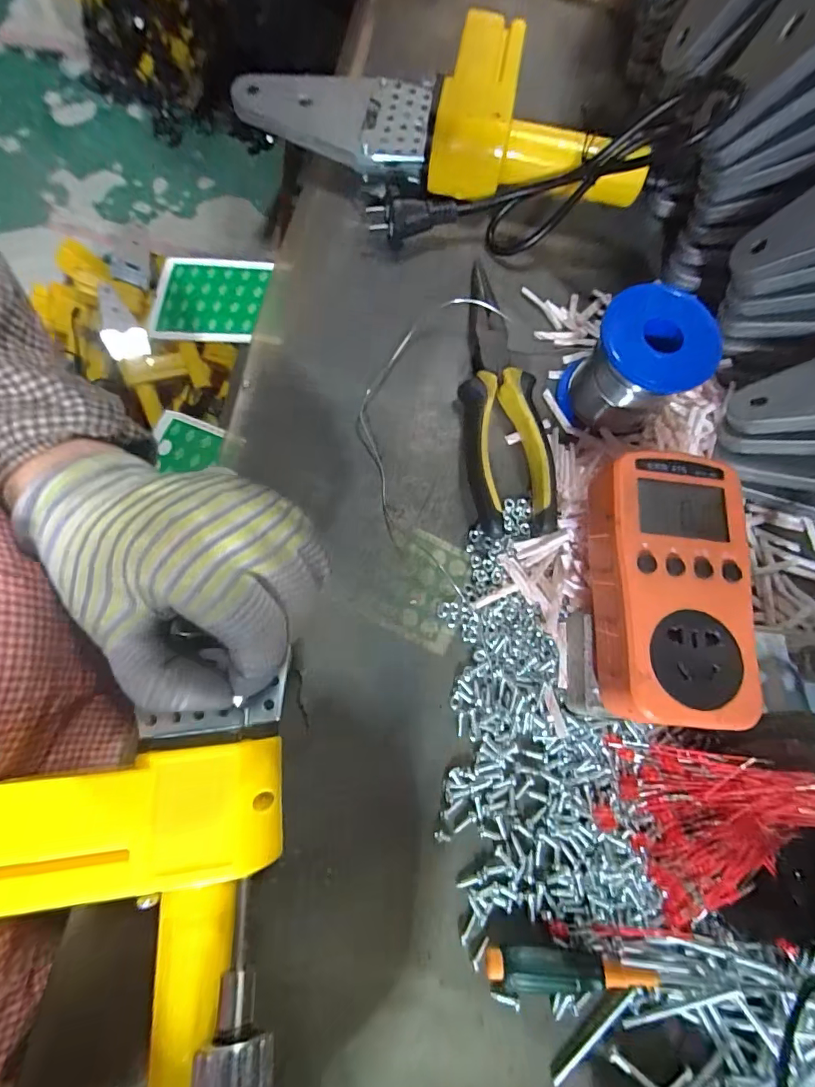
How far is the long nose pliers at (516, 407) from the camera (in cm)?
27.1
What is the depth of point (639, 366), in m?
0.231
